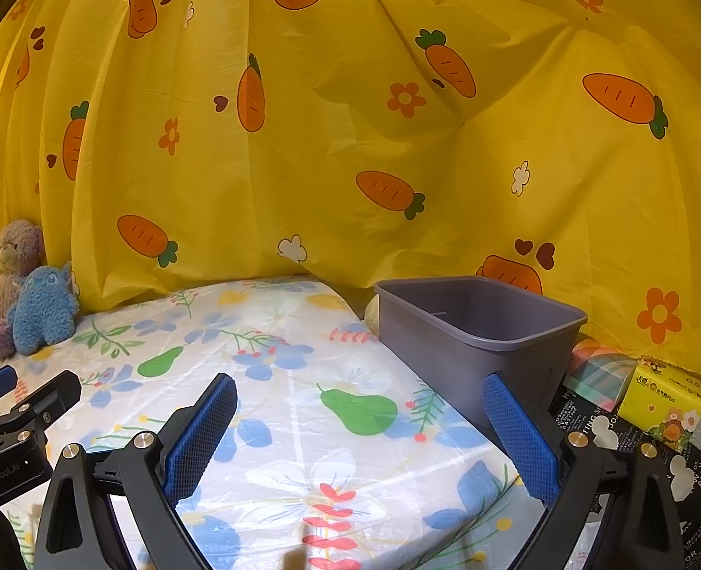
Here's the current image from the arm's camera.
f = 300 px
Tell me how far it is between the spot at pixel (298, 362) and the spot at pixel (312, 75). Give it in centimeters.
Around 59.5 cm
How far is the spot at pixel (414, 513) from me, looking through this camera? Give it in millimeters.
Around 161 mm
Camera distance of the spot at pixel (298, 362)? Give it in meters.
Around 0.364 m
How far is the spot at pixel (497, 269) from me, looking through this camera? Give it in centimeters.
Around 55.4 cm
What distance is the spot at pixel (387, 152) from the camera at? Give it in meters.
Around 0.617 m
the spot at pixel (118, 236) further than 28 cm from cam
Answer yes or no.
Yes
